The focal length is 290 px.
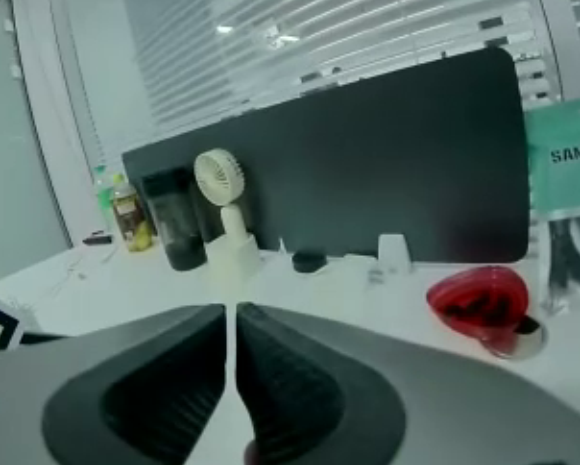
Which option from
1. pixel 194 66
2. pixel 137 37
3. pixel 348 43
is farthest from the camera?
pixel 137 37

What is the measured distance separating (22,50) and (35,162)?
2.499 feet

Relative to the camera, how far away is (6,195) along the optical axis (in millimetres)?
1232

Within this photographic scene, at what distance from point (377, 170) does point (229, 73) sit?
0.332m

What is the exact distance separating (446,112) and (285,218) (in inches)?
10.52

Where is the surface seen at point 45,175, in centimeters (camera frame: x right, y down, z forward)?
(-153.3, -29.1, 140.1)

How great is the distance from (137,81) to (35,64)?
4.042 ft

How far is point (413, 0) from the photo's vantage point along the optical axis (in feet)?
0.934

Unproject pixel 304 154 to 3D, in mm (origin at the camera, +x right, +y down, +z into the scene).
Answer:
(22, -105, 389)

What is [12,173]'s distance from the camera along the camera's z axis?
1239 mm

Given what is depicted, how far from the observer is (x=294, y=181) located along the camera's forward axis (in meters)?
0.417

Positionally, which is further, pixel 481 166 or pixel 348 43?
pixel 348 43

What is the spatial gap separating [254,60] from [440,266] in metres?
0.423

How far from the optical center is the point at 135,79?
630mm

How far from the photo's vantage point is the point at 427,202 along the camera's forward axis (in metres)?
0.337

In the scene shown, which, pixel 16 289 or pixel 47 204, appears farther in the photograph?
pixel 47 204

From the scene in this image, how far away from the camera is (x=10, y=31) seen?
102.5 centimetres

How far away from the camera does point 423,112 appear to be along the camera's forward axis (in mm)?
290

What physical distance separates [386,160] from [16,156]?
6.611 feet

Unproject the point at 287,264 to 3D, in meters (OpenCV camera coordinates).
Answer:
(-0.004, 0.052, 0.485)

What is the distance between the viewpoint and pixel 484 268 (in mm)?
319

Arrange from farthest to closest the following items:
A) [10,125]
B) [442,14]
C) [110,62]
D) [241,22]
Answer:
1. [10,125]
2. [110,62]
3. [241,22]
4. [442,14]

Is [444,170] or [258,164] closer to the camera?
[444,170]
